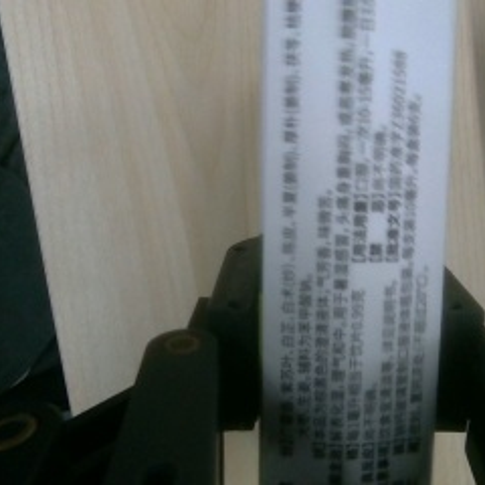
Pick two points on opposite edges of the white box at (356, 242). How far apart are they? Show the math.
Physical size ≈ 2.8 cm
Edges: (266, 241), (443, 243)
Size in the image = √((443 - 266)² + (243 - 241)²) = 177 px
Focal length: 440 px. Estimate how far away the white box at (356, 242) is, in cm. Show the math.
Distance from the camera = focal length · physical size / size in the image = 440 · 2.8 / 177 = 7.0 cm
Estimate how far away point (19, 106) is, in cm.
14.9
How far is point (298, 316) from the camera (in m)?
0.068
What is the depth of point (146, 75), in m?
0.151
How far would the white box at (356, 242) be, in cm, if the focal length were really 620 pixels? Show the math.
Distance from the camera = focal length · physical size / size in the image = 620 · 2.8 / 177 = 9.8 cm
